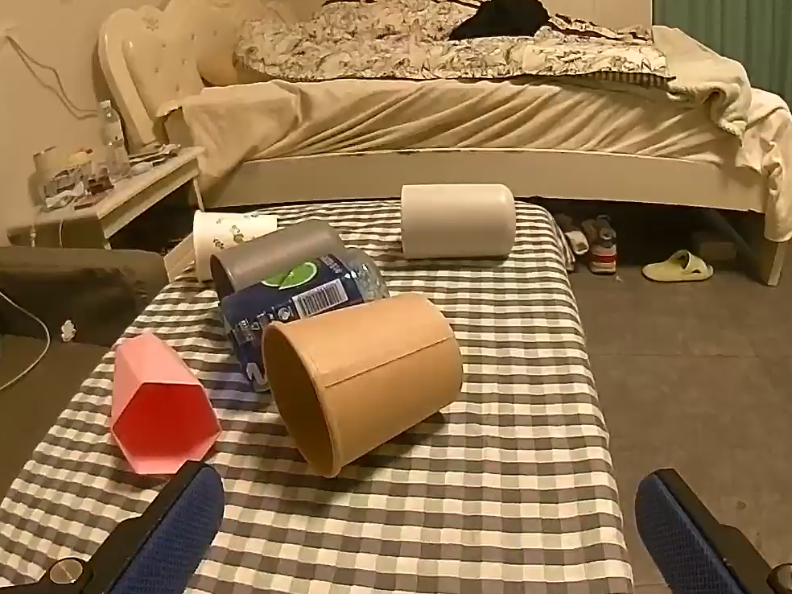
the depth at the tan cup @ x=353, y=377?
232 mm
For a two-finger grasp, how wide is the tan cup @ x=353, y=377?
72 mm
